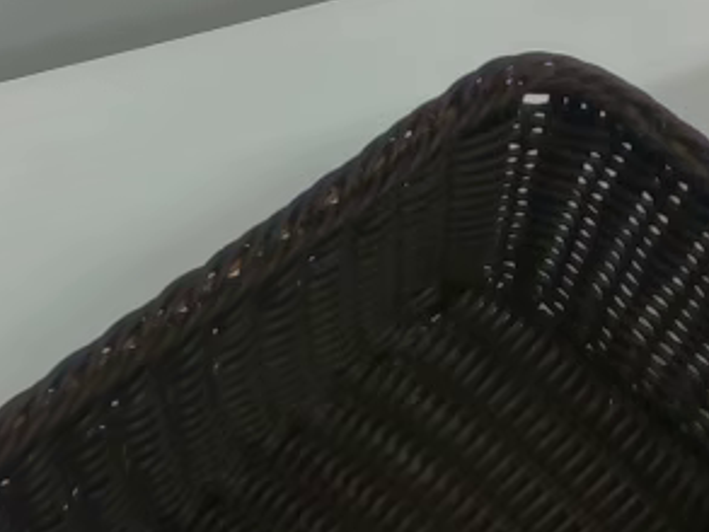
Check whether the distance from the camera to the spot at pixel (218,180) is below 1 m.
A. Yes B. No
A
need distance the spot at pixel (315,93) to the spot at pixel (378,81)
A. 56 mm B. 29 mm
B
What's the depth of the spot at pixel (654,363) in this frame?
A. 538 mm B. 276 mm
A
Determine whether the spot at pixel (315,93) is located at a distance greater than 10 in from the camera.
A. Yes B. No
A
